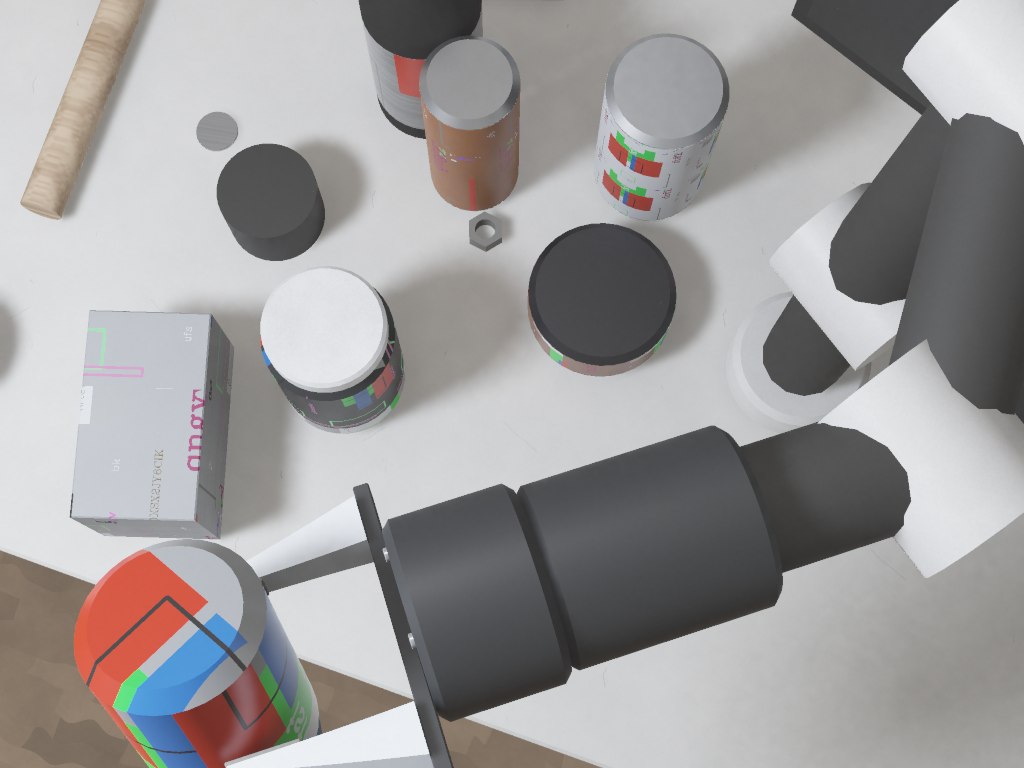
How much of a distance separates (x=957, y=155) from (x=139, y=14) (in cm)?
58.0

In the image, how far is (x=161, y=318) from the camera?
0.84 metres

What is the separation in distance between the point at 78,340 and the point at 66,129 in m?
0.12

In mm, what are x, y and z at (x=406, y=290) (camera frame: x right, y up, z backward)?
(-63, 55, -924)

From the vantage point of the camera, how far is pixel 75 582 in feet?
5.83

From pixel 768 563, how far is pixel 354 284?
355 millimetres

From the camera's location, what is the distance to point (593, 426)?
2.970ft

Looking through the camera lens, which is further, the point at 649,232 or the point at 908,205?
the point at 649,232

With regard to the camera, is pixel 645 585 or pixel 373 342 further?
pixel 373 342

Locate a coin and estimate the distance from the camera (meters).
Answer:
(217, 131), 0.944 meters

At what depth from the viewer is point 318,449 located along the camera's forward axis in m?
0.90

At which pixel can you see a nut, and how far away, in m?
(481, 221), 0.926 m

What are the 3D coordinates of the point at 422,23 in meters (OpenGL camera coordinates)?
(-0.047, 0.187, -0.809)

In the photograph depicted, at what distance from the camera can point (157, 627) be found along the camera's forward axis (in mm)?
482

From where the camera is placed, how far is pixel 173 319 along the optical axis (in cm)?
84.2

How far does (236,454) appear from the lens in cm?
90.1

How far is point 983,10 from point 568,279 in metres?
0.39

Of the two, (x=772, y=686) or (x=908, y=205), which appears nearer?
(x=908, y=205)

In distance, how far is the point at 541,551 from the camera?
1.671 feet
